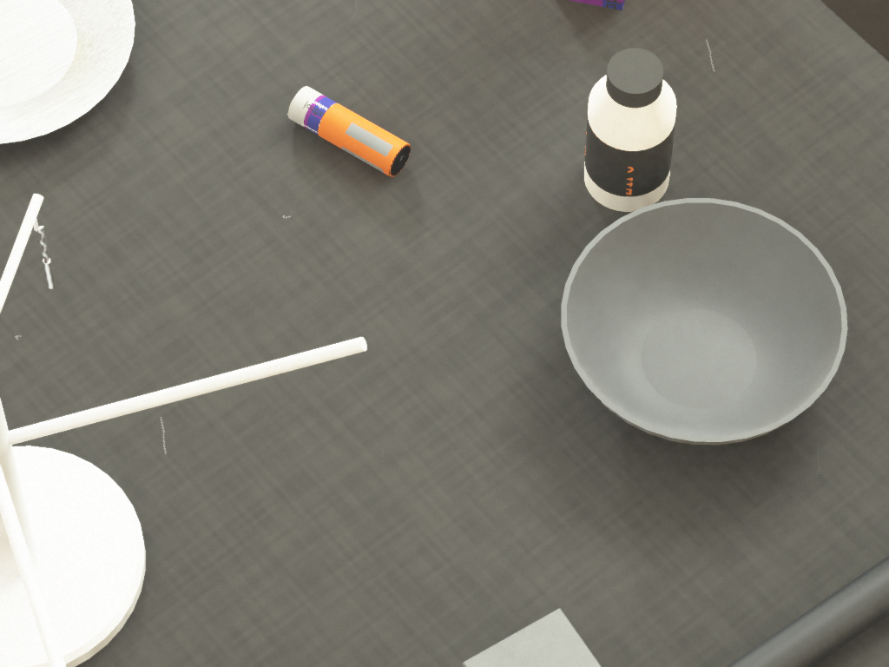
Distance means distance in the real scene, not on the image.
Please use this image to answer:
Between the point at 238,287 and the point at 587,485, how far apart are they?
224 mm

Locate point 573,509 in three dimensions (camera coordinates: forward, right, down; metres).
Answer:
(1.651, 0.067, 0.092)

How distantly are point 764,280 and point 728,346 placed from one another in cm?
4.1

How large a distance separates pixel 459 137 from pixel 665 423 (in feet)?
0.720

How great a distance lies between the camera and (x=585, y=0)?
71.59 inches

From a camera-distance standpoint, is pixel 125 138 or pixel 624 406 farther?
pixel 125 138

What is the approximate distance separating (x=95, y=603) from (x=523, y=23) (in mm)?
438

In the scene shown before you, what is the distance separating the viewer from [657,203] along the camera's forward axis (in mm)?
1695

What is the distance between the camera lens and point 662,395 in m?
1.682

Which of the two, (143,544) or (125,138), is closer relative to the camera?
(143,544)

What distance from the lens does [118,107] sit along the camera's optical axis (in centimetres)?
178.5

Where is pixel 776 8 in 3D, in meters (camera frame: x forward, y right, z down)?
(1.820, 0.191, -0.188)

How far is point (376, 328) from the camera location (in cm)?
170.9

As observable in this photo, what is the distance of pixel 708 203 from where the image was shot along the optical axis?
5.561ft

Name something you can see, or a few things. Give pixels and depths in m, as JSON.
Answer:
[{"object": "bowl", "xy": [703, 320], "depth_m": 1.706}]

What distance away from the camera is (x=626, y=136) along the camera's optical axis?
66.43 inches

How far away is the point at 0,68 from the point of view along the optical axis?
1.795 metres
